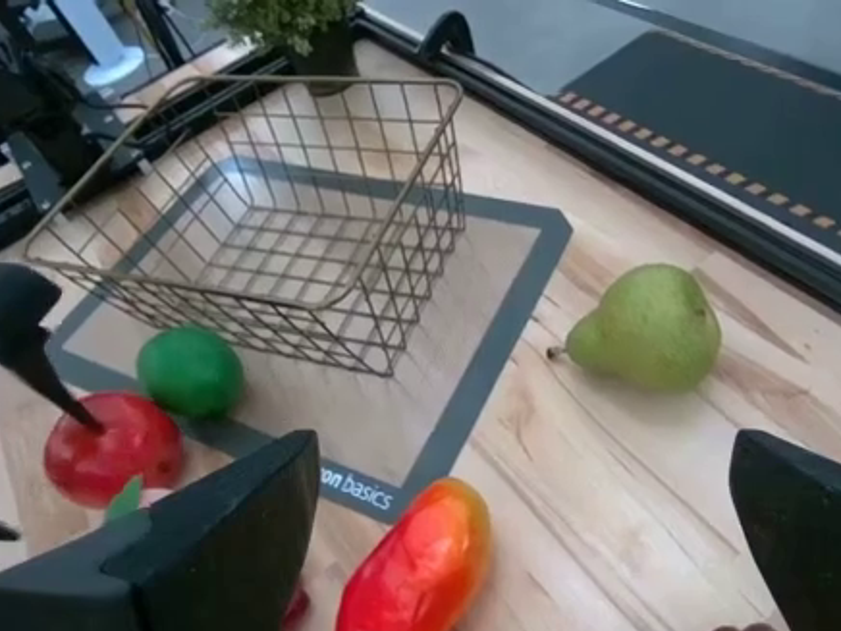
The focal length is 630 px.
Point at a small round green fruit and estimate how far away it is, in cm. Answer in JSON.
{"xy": [191, 371], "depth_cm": 43.4}
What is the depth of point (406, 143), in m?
0.634
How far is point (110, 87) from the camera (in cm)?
256.2
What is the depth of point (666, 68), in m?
2.028
